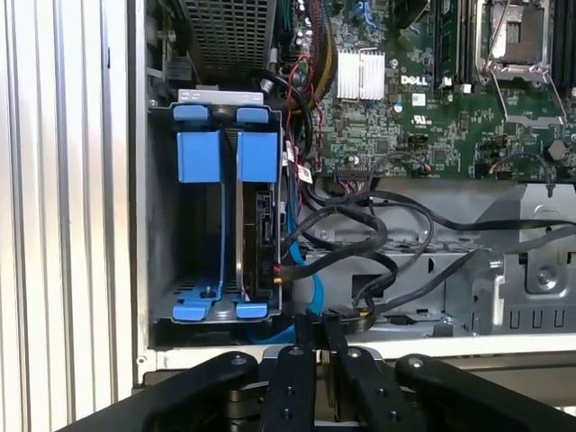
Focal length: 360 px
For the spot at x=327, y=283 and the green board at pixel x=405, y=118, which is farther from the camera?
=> the green board at pixel x=405, y=118
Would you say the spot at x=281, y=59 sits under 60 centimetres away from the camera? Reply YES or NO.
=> YES
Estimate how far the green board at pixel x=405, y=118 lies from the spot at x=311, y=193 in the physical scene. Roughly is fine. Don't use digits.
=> twelve centimetres
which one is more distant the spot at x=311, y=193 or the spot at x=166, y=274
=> the spot at x=311, y=193
